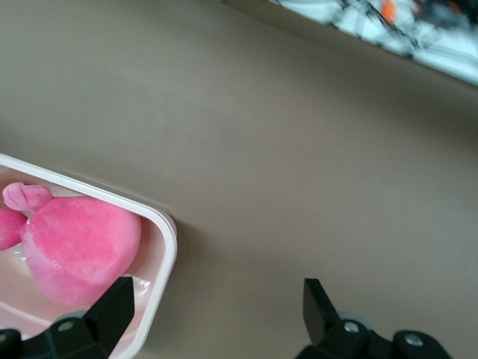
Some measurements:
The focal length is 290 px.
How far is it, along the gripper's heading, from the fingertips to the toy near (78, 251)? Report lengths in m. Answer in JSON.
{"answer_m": 0.24}
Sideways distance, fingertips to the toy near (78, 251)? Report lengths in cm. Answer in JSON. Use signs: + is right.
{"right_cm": -22}
